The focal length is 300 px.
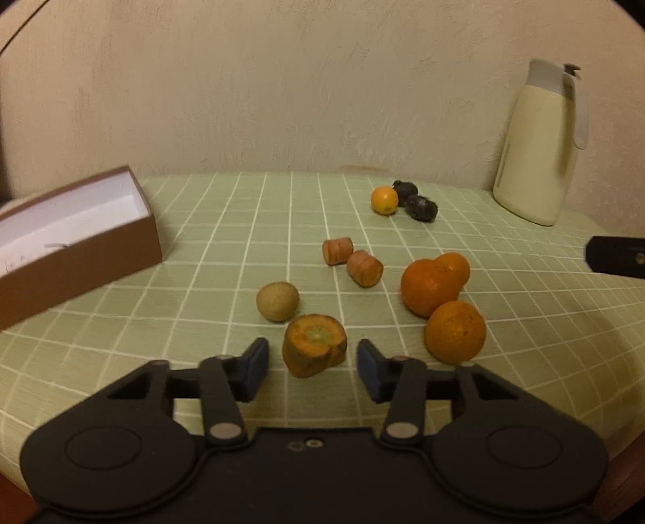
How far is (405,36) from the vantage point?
33.3 centimetres

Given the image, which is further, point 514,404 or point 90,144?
point 90,144

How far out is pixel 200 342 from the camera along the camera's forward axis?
0.562 feet

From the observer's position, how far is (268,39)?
1.087ft

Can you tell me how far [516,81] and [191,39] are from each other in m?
0.544

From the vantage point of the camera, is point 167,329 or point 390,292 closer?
point 167,329

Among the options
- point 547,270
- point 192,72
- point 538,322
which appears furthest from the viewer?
point 192,72

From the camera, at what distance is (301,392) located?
151 millimetres

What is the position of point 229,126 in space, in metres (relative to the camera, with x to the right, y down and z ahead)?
(-0.134, -0.226, 0.407)

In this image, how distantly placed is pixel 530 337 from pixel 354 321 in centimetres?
14.7

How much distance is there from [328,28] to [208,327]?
1.392 ft

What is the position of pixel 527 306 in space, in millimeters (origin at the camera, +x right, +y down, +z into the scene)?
(190, 29, 221)

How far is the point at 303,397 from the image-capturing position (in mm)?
148

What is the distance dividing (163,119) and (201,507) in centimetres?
49.9

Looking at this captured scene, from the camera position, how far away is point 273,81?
372 millimetres

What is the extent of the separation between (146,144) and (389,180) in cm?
39.7

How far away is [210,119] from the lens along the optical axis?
0.396m

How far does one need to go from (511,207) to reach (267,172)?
0.386 m

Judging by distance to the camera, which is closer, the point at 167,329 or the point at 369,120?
the point at 167,329

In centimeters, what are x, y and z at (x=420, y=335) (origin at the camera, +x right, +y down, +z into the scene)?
(7.0, 4.1, 18.9)

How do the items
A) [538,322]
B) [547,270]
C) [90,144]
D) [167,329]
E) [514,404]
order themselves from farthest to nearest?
1. [90,144]
2. [547,270]
3. [538,322]
4. [167,329]
5. [514,404]

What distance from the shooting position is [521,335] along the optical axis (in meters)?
0.194

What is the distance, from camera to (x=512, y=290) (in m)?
0.239
